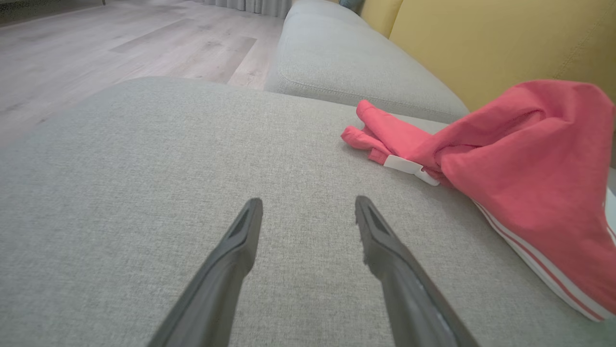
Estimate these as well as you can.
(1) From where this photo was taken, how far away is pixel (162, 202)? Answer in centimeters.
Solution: Roughly 17.6 centimeters.
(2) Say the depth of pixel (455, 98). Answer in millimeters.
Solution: Roughly 658 millimeters.
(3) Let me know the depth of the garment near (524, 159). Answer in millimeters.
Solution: Roughly 179 millimeters.
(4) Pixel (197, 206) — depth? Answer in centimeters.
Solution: Roughly 17.8 centimeters.
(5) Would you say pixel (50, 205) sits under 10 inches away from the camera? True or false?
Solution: True.
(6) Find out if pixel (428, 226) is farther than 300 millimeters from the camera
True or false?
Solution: False.
